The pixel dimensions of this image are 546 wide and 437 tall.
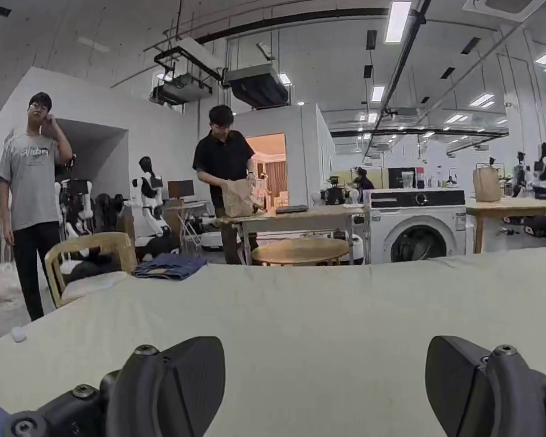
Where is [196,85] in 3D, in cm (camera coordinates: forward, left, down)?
(518.4, 184.3, -300.1)

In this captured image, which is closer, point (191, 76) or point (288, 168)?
point (191, 76)

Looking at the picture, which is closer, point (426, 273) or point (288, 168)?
point (426, 273)

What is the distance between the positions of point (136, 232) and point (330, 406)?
506.8 cm

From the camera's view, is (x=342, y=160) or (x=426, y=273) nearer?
(x=426, y=273)

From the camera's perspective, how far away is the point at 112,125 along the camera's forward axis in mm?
3997

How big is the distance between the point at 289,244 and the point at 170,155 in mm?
4542

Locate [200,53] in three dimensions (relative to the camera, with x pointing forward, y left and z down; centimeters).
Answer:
(372.3, 136.6, -281.7)

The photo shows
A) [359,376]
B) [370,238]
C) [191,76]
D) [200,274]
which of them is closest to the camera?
[359,376]

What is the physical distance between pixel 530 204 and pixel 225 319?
1.853 meters

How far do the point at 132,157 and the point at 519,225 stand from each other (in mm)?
7527

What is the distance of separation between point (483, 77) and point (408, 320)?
8317 mm

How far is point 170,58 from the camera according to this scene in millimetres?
4544

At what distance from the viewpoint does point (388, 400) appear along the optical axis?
27.2 centimetres

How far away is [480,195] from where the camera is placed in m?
1.373

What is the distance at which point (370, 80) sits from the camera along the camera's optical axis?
7.304 meters

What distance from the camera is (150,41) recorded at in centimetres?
466.1

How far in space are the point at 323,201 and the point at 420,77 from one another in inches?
297.41

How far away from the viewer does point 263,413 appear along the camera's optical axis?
0.289 m

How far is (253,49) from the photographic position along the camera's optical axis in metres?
6.104

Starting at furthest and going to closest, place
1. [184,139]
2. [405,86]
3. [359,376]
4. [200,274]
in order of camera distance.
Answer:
[405,86]
[184,139]
[200,274]
[359,376]

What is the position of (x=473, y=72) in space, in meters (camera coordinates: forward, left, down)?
(5.024, -5.709, -4.522)

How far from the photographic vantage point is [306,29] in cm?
529.2
